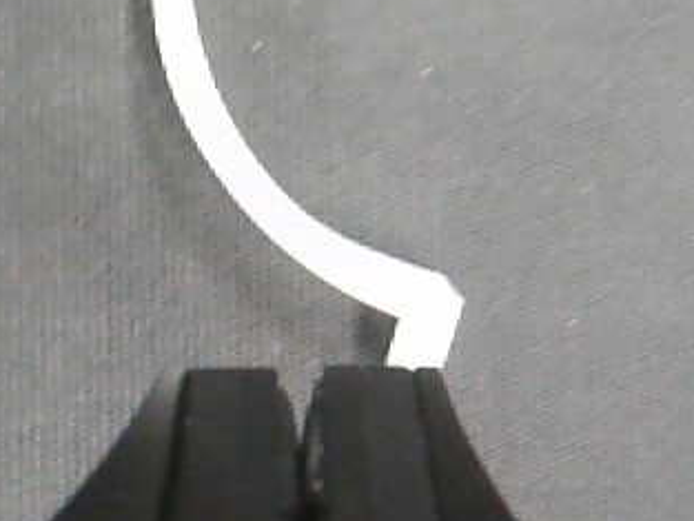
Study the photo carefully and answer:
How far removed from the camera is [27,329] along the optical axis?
252mm

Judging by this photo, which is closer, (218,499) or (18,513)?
(218,499)

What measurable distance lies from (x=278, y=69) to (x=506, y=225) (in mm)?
68

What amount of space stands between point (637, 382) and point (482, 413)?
1.58 inches

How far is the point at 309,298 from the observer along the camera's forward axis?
264 millimetres

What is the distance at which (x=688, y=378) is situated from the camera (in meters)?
0.28

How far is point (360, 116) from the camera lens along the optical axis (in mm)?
262

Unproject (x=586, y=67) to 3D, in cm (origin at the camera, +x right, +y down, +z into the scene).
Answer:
(5.9, -4.8, 27.1)

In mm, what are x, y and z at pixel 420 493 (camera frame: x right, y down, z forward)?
(6, 19, 93)

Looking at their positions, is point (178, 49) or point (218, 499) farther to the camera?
point (178, 49)

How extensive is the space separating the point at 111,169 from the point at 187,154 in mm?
18

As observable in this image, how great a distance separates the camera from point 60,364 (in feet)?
0.83

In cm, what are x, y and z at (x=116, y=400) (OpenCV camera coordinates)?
(-5.4, 3.2, 25.7)

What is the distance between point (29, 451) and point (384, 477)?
0.18m

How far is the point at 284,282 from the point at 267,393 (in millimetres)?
157

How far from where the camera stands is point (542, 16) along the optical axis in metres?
0.27

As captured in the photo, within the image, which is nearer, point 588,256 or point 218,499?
point 218,499

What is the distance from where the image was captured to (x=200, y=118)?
9.64 inches

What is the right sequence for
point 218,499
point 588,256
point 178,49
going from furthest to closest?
point 588,256 → point 178,49 → point 218,499

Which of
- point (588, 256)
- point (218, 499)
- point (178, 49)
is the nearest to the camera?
point (218, 499)

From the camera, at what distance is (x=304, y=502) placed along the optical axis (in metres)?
0.09

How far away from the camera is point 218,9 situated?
0.25 meters
